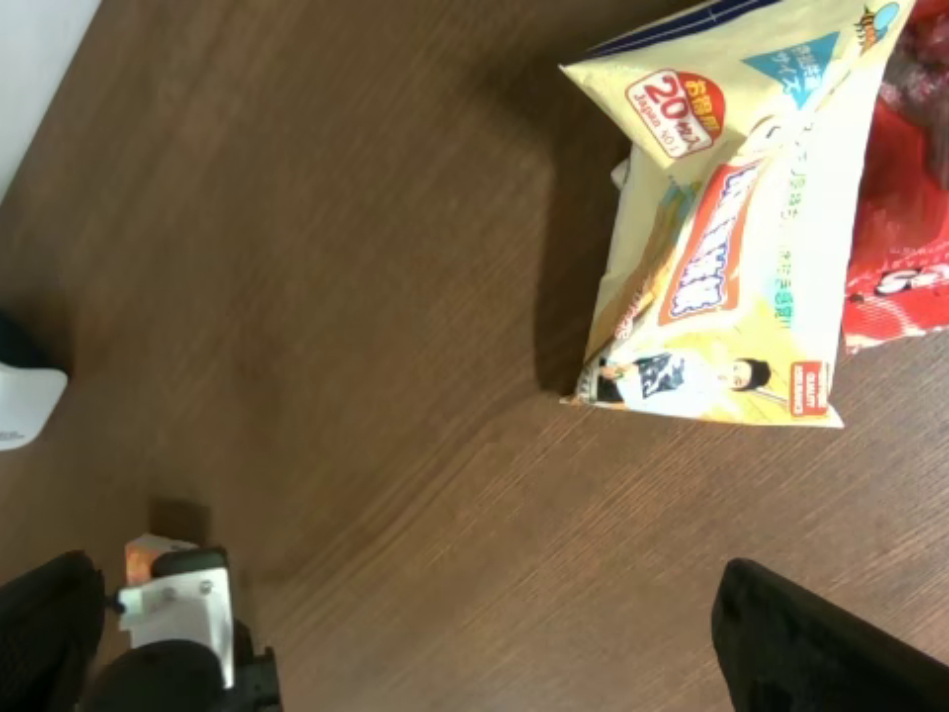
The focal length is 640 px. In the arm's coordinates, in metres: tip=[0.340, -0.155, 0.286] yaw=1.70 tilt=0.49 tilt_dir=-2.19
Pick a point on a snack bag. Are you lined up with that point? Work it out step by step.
Snack bag: at (734, 88)
Spot straight below the gripper: (585, 376)
Gap right in the picture ≈ 0.057 m
Gap up in the picture ≈ 0.121 m
Picture right, in the arm's axes = (cos(yaw), sin(yaw)) = (cos(1.70), sin(1.70)) = (-0.129, 0.992)
Picture up, in the arm's axes = (-sin(yaw), cos(yaw)) = (-0.992, -0.129)
Move = gap right * picture right + gap up * picture up = 0.057 * (-0.129, 0.992) + 0.121 * (-0.992, -0.129) = (-0.127, 0.041) m
Target = tip + move = (0.340, -0.155) + (-0.127, 0.041) = (0.213, -0.114) m
Length of the move = sqrt((-0.127)^2 + 0.041^2) = 0.133 m
Lined up (within 0.02 m)? 0.133 >= 0.02, so no
